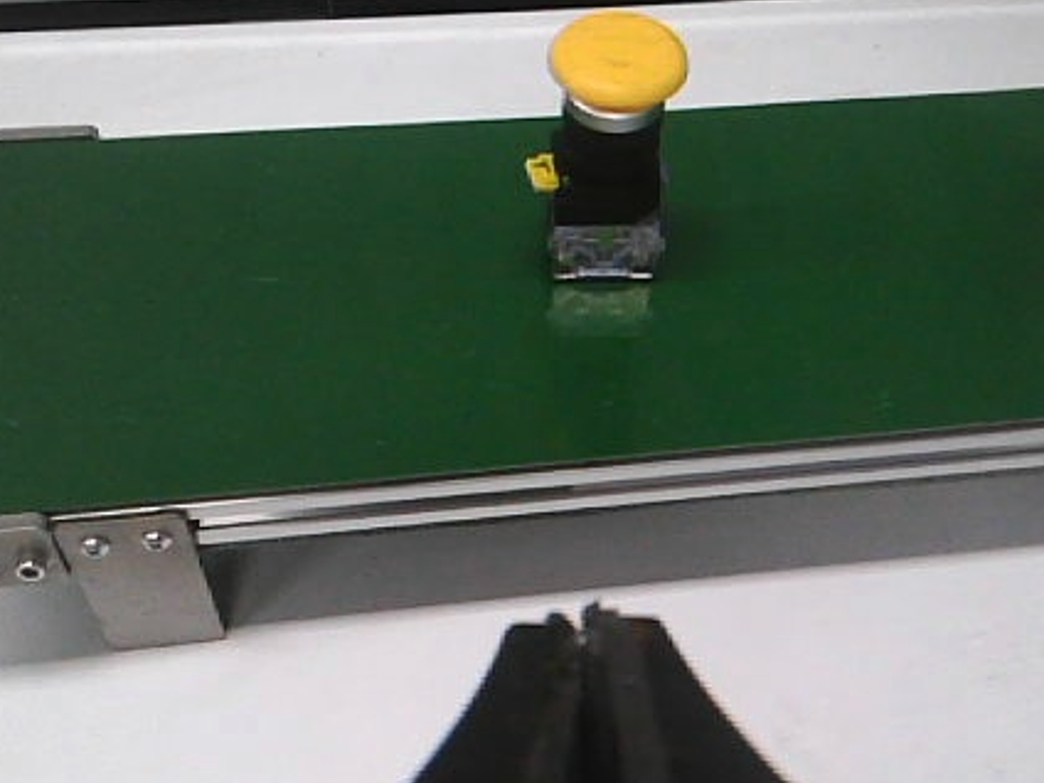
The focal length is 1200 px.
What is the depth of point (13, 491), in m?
0.32
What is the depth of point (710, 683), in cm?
37.4
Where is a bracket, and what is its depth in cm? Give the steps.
Position in the image: (144, 574)
Edge pixels: (85, 595), (200, 559)
Size in the image = sqrt((200 - 85)^2 + (595 - 559)^2) = 121 px
Actual size: about 3.5 cm
Distance = focal length * actual size / size in the image = 1200 * 3.5 / 121 = 34.7 cm
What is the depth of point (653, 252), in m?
0.37
